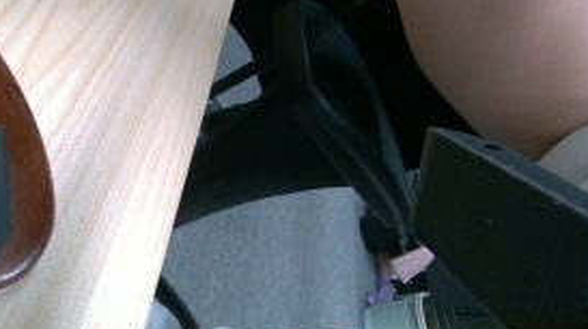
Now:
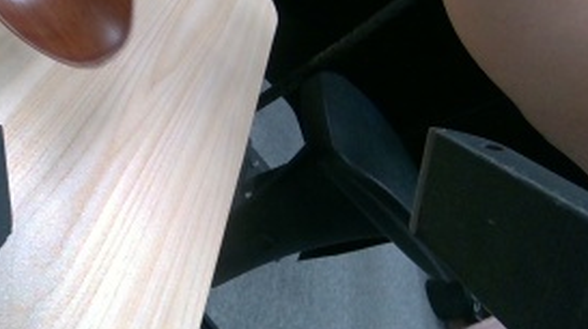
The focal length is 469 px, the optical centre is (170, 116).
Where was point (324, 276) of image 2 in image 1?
[268, 214]
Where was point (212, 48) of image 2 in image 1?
out of view
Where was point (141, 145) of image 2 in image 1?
[69, 78]
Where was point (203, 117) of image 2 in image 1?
[159, 44]
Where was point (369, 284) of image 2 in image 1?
[309, 221]
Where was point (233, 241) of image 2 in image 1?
[185, 188]
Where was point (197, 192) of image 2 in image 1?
[146, 144]
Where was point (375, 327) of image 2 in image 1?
[312, 261]
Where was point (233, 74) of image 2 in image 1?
out of view
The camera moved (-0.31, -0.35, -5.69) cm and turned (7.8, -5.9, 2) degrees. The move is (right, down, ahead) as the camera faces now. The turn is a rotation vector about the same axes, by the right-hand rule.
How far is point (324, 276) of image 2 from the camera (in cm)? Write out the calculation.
Same point in image 1: (268, 214)
Lens distortion: small
Corrected for the turn = (268, 214) rotated by (-7.8, 5.9, -2) degrees = (330, 282)
Parallax in x = 330 − 324 = 6 px, too small to triangulate
Depth ≈ 145.5 cm
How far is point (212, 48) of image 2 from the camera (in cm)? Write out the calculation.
Same point in image 1: out of view, so can't triangulate
Depth ≈ 27.4 cm
